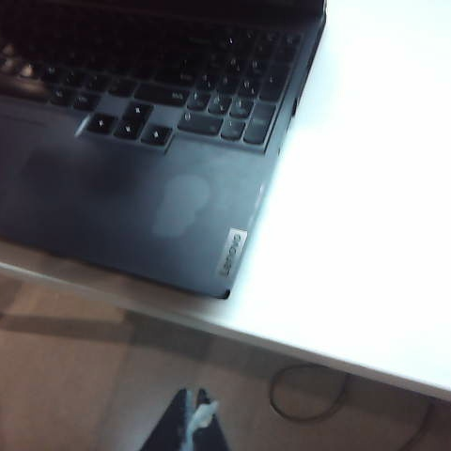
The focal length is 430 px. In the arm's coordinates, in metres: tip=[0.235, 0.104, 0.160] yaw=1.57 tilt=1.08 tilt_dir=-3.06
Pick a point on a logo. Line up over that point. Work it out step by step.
Logo: pixel (236, 240)
Spot straight below the gripper: (251, 437)
Offset right in the picture ≈ -0.006 m
Offset up in the picture ≈ 0.099 m
Picture right, in the arm's axes = (cos(yaw), sin(yaw)) = (cos(1.57), sin(1.57)) = (0.001, 1.000)
Picture up, in the arm's axes = (-sin(yaw), cos(yaw)) = (-1.000, 0.001)
Move = offset right × picture right + offset up × picture up = -0.006 × (0.001, 1.000) + 0.099 × (-1.000, 0.001) = (-0.099, -0.006) m
Target = tip + move = (0.235, 0.104) + (-0.099, -0.006) = (0.136, 0.098) m
Length of the move = √((-0.099)² + (-0.006)²) = 0.099 m
Lined up before moving (within 0.02 m)? 0.099 ≥ 0.02, so no
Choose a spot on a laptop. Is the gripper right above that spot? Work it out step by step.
Laptop: pixel (106, 133)
Spot straight below the gripper: (251, 437)
Offset right in the picture ≈ -0.096 m
Offset up in the picture ≈ 0.182 m
Picture right, in the arm's axes = (cos(yaw), sin(yaw)) = (cos(1.57), sin(1.57)) = (0.001, 1.000)
Picture up, in the arm's axes = (-sin(yaw), cos(yaw)) = (-1.000, 0.001)
Move = offset right × picture right + offset up × picture up = -0.096 × (0.001, 1.000) + 0.182 × (-1.000, 0.001) = (-0.182, -0.096) m
Target = tip + move = (0.235, 0.104) + (-0.182, -0.096) = (0.053, 0.008) m
Length of the move = √((-0.182)² + (-0.096)²) = 0.206 m
Lined up (within 0.02 m)? 0.206 ≥ 0.02, so no
